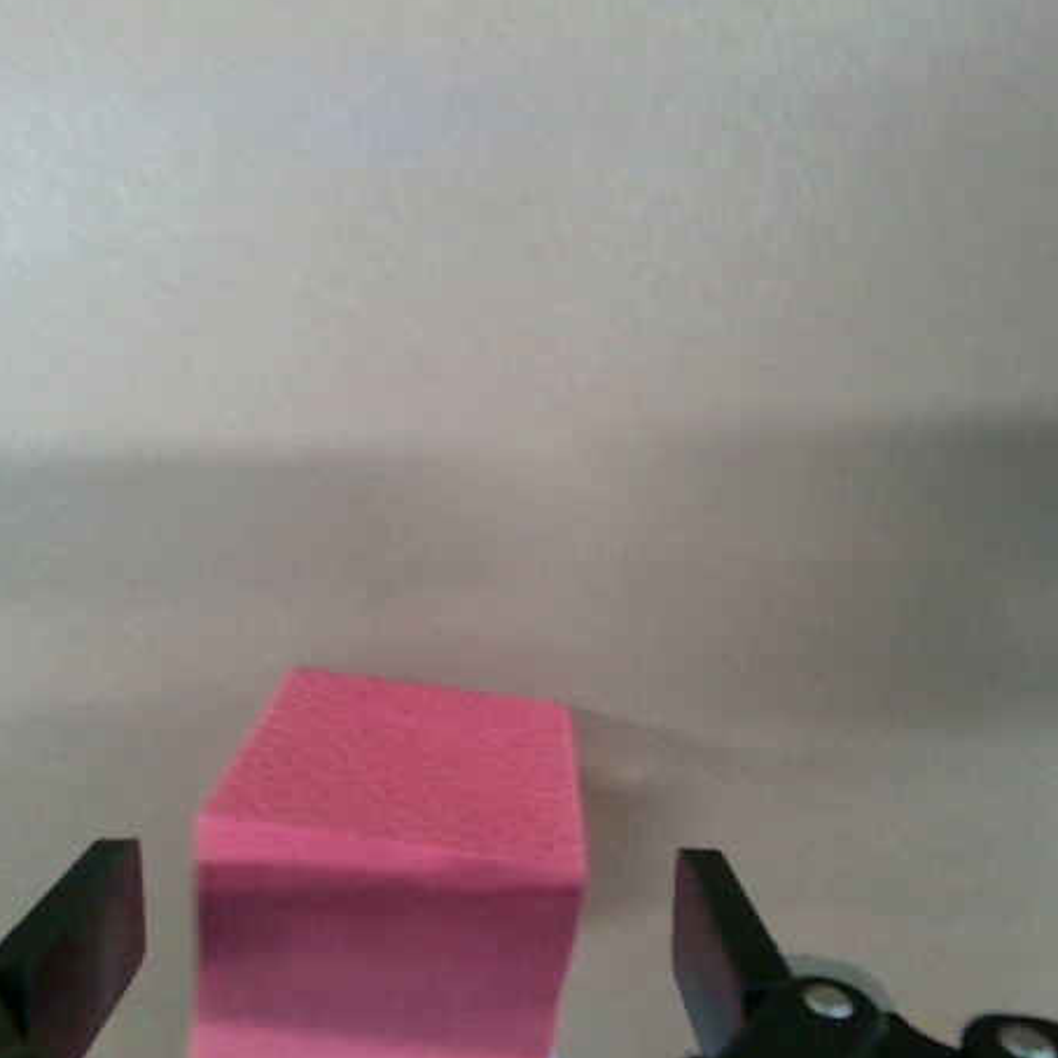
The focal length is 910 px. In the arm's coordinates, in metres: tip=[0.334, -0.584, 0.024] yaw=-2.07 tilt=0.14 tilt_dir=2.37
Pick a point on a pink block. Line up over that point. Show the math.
Pink block: at (391, 839)
Where the gripper would land: (410, 893)
Offset right in the picture ≈ 0.000 m
Offset up in the picture ≈ 0.025 m
Picture right, in the arm's axes = (cos(yaw), sin(yaw)) = (cos(-2.07), sin(-2.07)) = (-0.479, -0.878)
Picture up, in the arm's axes = (-sin(yaw), cos(yaw)) = (0.878, -0.479)
Move = offset right × picture right + offset up × picture up = 0.000 × (-0.479, -0.878) + 0.025 × (0.878, -0.479) = (0.022, -0.012) m
Goal = tip + move = (0.334, -0.584) + (0.022, -0.012) = (0.356, -0.596) m
Distance to move = √(0.022² + (-0.012)²) = 0.025 m
Lined up before moving (within 0.02 m)? 0.025 ≥ 0.02, so no
